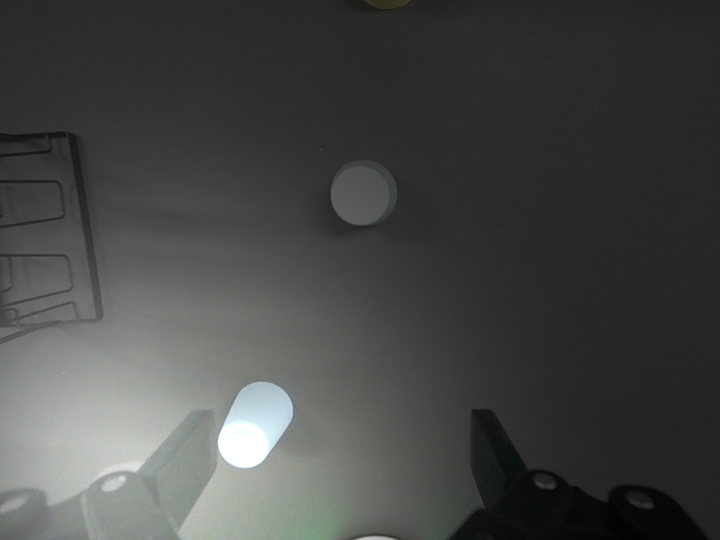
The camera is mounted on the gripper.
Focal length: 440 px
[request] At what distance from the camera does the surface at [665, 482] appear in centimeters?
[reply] The surface at [665, 482] sits about 55.4 centimeters away.
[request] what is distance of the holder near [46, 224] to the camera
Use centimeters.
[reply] The depth is 52.2 centimeters.
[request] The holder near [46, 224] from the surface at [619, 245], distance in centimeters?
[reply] I'd say 68.1 centimeters.
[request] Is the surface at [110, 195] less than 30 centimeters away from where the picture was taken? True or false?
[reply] False
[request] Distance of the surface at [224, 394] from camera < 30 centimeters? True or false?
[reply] False
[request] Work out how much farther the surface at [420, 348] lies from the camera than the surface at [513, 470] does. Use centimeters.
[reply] I'd say 42.0 centimeters.
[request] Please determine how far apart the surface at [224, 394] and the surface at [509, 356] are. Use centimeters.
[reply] roughly 36.1 centimeters
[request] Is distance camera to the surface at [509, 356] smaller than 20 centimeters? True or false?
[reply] False
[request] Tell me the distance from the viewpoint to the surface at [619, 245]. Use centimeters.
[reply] It's about 50.0 centimeters away.
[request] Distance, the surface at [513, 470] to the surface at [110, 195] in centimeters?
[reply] Roughly 54.3 centimeters in a straight line.
